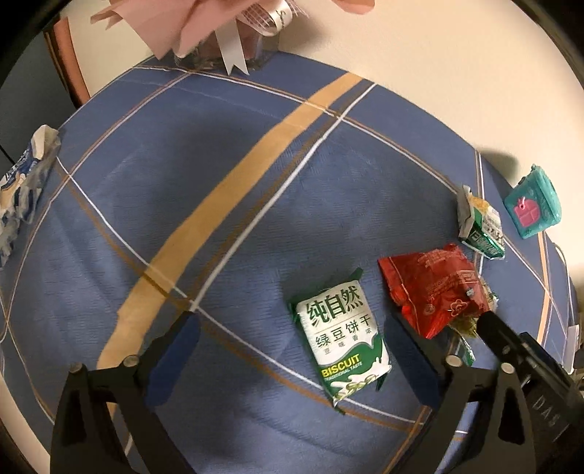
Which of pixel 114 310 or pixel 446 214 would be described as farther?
pixel 446 214

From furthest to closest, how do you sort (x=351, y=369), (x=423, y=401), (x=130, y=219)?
(x=130, y=219), (x=351, y=369), (x=423, y=401)

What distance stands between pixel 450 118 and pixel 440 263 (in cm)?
28.3

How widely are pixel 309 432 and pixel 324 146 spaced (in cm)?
22.8

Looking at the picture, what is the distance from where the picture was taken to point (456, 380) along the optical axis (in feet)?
0.168

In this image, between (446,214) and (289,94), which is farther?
(289,94)

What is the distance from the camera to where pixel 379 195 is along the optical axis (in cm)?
17.4

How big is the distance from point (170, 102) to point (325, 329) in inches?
11.37

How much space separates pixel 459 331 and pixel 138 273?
0.796ft

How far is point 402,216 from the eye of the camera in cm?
17.0

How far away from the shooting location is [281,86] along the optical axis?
0.220 metres

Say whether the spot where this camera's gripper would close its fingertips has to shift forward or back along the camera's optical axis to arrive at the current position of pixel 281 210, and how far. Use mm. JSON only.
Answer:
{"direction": "forward", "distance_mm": 30}

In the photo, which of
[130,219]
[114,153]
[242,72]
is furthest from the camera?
[242,72]

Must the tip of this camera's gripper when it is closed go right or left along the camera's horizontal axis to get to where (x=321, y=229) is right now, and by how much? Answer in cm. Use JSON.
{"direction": "right", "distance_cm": 2.1}

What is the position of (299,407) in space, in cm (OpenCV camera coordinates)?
(0.5, 10.0, 11.7)

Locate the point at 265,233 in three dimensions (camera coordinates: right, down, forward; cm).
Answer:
(-1.8, -1.2, 15.3)

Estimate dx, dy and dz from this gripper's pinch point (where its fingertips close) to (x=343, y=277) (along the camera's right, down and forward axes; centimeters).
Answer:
(3.5, -1.7, 1.8)

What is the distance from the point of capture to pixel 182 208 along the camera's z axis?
0.502 feet

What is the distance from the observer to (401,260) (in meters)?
0.148

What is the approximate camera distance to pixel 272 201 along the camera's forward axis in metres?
0.162

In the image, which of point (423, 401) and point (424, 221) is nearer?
point (423, 401)

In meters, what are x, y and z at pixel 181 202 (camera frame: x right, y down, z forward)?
(-0.084, -0.037, 0.154)

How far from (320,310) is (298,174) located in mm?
109

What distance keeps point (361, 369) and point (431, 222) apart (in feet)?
0.465

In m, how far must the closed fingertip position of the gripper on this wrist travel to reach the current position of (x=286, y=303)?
0.009

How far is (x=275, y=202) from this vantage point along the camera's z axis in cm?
16.2

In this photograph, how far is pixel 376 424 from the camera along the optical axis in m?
0.115
